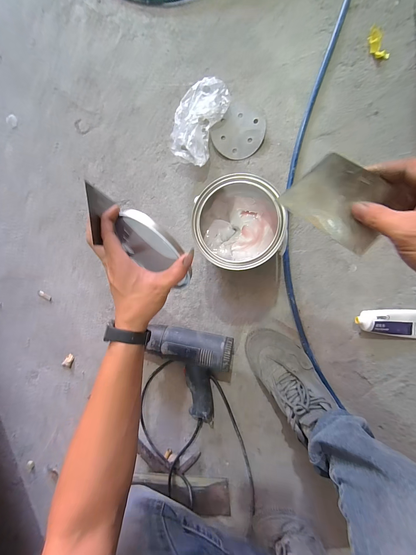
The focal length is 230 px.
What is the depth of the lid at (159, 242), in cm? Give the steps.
Edge pixels: (117, 218), (190, 281)
Physical span ≈ 14.0 cm
Apparent span = √((190 − 117)² + (281 − 218)²) = 96 px
Depth = focal length × physical span ÷ apparent span = 230 × 14.0 ÷ 96 = 33.5 cm
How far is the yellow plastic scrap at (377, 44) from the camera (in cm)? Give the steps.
Edge pixels: (372, 26), (384, 60)
Physical span ≈ 7.0 cm
Apparent span = √((384 − 372)² + (60 − 26)²) = 36 px
Depth = focal length × physical span ÷ apparent span = 230 × 7.0 ÷ 36 = 44.7 cm
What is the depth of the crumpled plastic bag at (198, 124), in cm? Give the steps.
Edge pixels: (215, 77), (183, 160)
Physical span ≈ 19.5 cm
Apparent span = √((215 − 183)² + (160 − 77)²) = 89 px
Depth = focal length × physical span ÷ apparent span = 230 × 19.5 ÷ 89 = 50.4 cm
